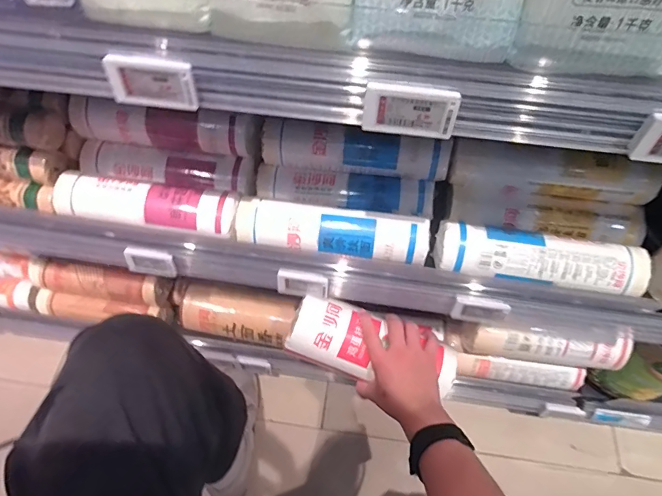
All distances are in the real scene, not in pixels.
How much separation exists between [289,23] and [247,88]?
2.48 inches

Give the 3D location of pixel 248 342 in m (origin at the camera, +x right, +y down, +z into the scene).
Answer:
(-0.154, 0.178, 0.787)

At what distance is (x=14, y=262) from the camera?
858 millimetres

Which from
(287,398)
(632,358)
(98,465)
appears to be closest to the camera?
(98,465)

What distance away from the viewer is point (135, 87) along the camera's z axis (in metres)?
0.344

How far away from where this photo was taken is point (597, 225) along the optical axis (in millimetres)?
539

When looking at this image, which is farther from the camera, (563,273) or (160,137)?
(160,137)

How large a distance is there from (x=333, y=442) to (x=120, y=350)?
0.572 meters

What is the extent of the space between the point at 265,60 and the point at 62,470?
40.2 cm

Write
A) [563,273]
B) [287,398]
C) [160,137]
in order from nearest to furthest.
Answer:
[563,273] → [160,137] → [287,398]

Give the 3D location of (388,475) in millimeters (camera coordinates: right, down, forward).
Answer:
(114, 452, 825)

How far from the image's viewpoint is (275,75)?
34.4 centimetres

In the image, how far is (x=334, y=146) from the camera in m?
0.551

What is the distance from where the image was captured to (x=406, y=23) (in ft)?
0.976

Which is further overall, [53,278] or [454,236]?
[53,278]

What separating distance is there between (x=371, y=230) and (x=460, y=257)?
0.372 ft

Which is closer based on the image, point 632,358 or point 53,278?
point 632,358

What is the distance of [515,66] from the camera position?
31.0 centimetres

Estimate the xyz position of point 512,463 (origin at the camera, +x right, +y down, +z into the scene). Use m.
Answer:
(0.370, 0.439, 0.847)

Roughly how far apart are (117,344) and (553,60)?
46.0 cm

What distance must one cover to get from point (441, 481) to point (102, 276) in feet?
2.124

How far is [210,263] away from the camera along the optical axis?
596 millimetres

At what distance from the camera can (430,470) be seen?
425mm
